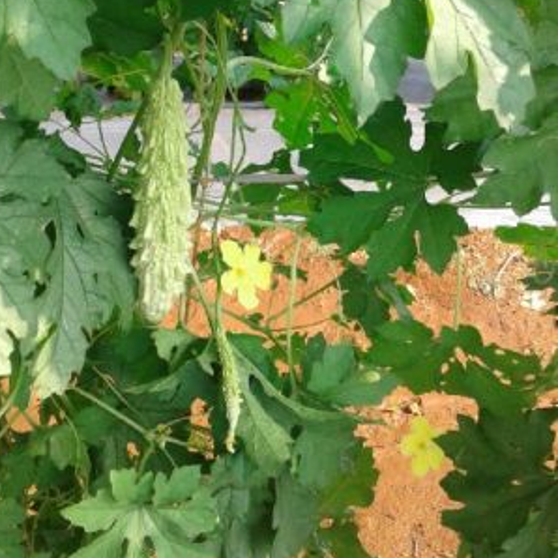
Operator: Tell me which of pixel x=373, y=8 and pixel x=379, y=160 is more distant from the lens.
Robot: Pixel x=379, y=160 lies farther out.
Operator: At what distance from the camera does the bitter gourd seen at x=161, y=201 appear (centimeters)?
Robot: Roughly 99.2 centimetres from the viewpoint.
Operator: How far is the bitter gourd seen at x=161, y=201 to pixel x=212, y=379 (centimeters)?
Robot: My estimate is 17.1 centimetres.
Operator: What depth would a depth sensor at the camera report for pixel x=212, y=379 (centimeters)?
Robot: Close to 111.7 centimetres.
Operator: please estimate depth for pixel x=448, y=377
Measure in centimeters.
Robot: It's roughly 115.9 centimetres from the lens.
